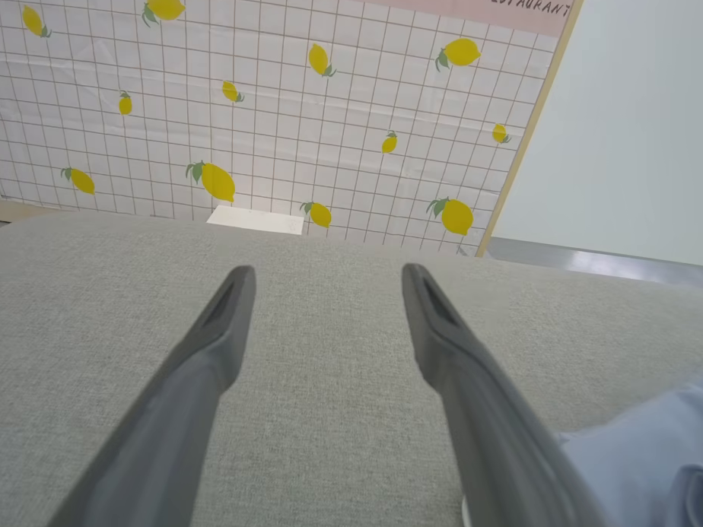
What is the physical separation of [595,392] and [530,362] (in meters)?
0.043

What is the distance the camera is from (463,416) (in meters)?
0.071

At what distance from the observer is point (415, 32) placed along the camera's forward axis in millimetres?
706

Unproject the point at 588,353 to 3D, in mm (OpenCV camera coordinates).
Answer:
(183, 70, 305)

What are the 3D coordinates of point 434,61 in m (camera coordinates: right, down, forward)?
(0.166, -0.405, 0.736)

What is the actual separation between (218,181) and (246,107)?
18.8 cm

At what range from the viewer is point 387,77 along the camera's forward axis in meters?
0.747

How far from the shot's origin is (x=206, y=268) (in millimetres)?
313

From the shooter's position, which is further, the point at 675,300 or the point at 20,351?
the point at 675,300

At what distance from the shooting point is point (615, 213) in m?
1.124

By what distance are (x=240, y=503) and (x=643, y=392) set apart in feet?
0.919

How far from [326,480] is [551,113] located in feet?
3.426

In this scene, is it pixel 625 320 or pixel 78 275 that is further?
pixel 625 320

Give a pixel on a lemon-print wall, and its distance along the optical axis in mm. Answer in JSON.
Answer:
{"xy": [283, 103], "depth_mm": 761}

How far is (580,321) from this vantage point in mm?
344

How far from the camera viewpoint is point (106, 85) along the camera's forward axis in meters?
0.715

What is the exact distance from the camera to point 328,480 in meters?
0.185

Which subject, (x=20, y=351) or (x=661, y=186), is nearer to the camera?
(x=20, y=351)
